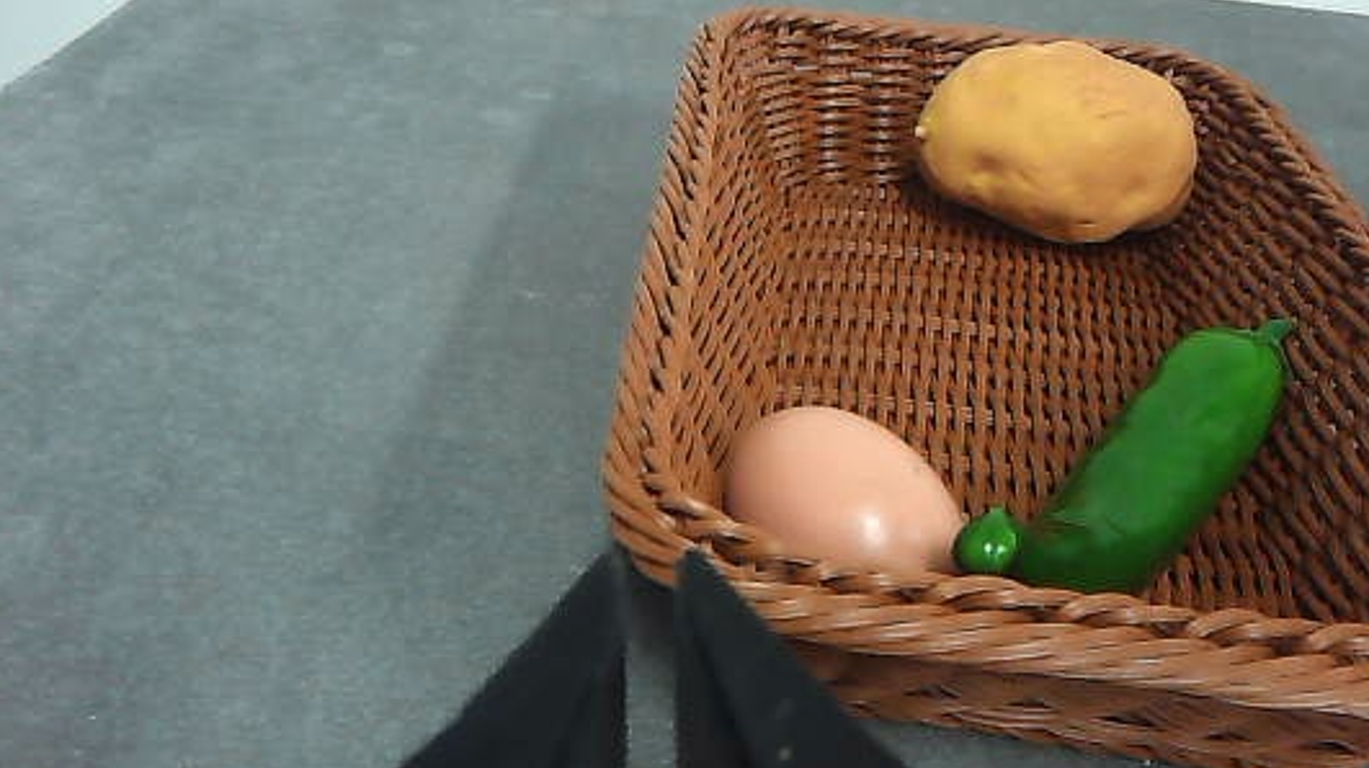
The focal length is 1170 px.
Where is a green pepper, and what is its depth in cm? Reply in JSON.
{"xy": [1148, 462], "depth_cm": 26.8}
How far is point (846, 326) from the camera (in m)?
0.355
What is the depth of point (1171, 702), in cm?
21.7
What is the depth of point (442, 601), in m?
0.267
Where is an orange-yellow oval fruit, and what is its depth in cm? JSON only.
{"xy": [1058, 140], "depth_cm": 36.6}
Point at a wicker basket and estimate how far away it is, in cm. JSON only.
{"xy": [697, 243], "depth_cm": 29.8}
